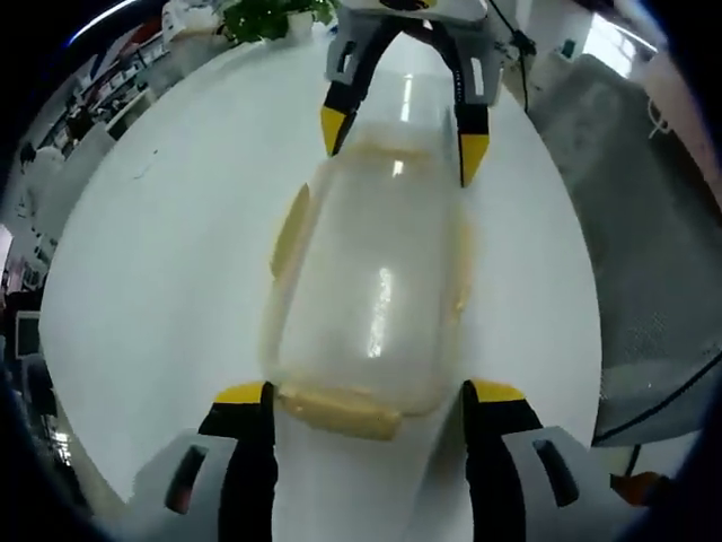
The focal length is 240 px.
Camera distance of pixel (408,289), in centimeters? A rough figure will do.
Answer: 14 cm
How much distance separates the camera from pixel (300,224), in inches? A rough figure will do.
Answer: 7 in
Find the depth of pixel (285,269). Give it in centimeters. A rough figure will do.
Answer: 15 cm
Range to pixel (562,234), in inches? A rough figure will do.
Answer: 6 in
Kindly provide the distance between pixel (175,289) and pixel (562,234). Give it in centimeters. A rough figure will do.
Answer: 33 cm
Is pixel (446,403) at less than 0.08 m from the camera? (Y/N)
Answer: N
